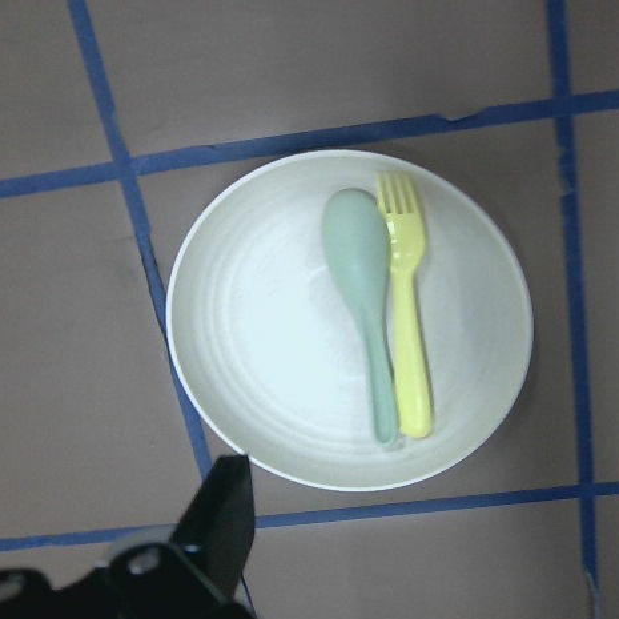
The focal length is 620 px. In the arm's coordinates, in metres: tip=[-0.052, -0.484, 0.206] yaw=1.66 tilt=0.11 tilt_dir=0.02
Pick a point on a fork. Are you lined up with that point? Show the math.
Fork: pixel (398, 200)
Going straight down, the gripper lands at: (423, 274)
Error right in the image ≈ -0.013 m
Error up in the image ≈ 0.043 m
Image right, in the arm's axes = (cos(yaw), sin(yaw)) = (cos(1.66), sin(1.66)) = (-0.089, 0.996)
Image up, in the arm's axes = (-sin(yaw), cos(yaw)) = (-0.996, -0.089)
Move = error right * image right + error up * image up = -0.013 * (-0.089, 0.996) + 0.043 * (-0.996, -0.089) = (-0.042, -0.017) m
New position = tip + move = (-0.052, -0.484) + (-0.042, -0.017) = (-0.094, -0.501) m
Length of the move = sqrt((-0.042)^2 + (-0.017)^2) = 0.045 m
Lined up (within 0.02 m)? 0.045 >= 0.02, so no
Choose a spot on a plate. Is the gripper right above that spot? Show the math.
Plate: pixel (265, 346)
Going straight down, the gripper lands at: (423, 274)
Error right in the image ≈ -0.094 m
Error up in the image ≈ -0.044 m
Image right, in the arm's axes = (cos(yaw), sin(yaw)) = (cos(1.66), sin(1.66)) = (-0.089, 0.996)
Image up, in the arm's axes = (-sin(yaw), cos(yaw)) = (-0.996, -0.089)
Move = error right * image right + error up * image up = -0.094 * (-0.089, 0.996) + (-0.044) * (-0.996, -0.089) = (0.052, -0.090) m
New position = tip + move = (-0.052, -0.484) + (0.052, -0.090) = (0.000, -0.574) m
Length of the move = sqrt(0.052^2 + (-0.090)^2) = 0.104 m
Lined up (within 0.02 m)? 0.104 >= 0.02, so no
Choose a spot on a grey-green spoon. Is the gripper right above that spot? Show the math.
Grey-green spoon: pixel (357, 240)
Going straight down, the gripper lands at: (423, 274)
Error right in the image ≈ -0.035 m
Error up in the image ≈ 0.024 m
Image right, in the arm's axes = (cos(yaw), sin(yaw)) = (cos(1.66), sin(1.66)) = (-0.089, 0.996)
Image up, in the arm's axes = (-sin(yaw), cos(yaw)) = (-0.996, -0.089)
Move = error right * image right + error up * image up = -0.035 * (-0.089, 0.996) + 0.024 * (-0.996, -0.089) = (-0.021, -0.037) m
New position = tip + move = (-0.052, -0.484) + (-0.021, -0.037) = (-0.073, -0.521) m
Length of the move = sqrt((-0.021)^2 + (-0.037)^2) = 0.043 m
Lined up (within 0.02 m)? 0.043 >= 0.02, so no
